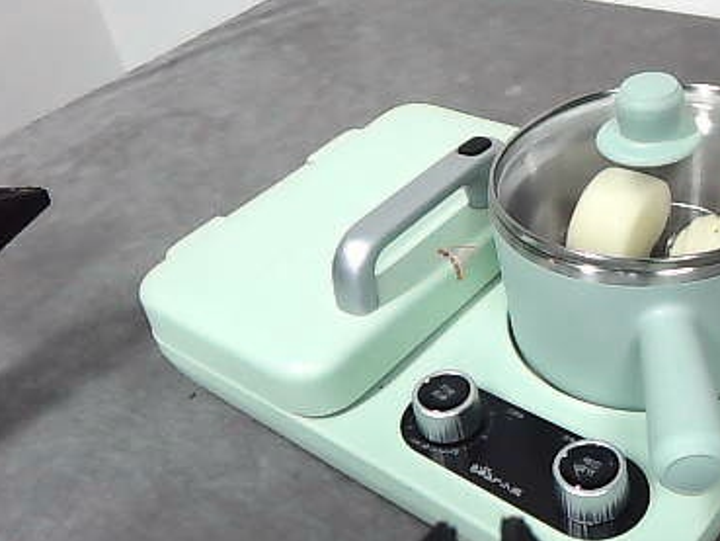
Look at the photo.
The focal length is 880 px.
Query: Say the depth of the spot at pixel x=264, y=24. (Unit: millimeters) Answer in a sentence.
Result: The distance from the camera to the spot at pixel x=264, y=24 is 1079 mm.
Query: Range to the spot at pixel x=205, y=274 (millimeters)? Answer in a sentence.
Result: The spot at pixel x=205, y=274 has a depth from the camera of 529 mm.
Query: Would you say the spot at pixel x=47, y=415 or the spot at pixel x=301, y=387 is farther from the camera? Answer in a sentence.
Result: Between the spot at pixel x=47, y=415 and the spot at pixel x=301, y=387, the more distant from the lens is the spot at pixel x=47, y=415.
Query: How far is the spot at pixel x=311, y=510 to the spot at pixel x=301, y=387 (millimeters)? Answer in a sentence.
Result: The segment joining the spot at pixel x=311, y=510 and the spot at pixel x=301, y=387 has a length of 81 mm.
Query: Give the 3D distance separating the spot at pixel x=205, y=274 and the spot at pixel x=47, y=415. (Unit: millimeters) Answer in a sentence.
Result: The real-world distance between the spot at pixel x=205, y=274 and the spot at pixel x=47, y=415 is approximately 162 mm.
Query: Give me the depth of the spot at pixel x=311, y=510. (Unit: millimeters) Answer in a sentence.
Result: In this image, the depth of the spot at pixel x=311, y=510 is roughly 483 mm.
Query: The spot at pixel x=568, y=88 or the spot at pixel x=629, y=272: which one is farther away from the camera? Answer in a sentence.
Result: Comparing the spot at pixel x=629, y=272 and the spot at pixel x=568, y=88, the more distant object is the spot at pixel x=568, y=88.
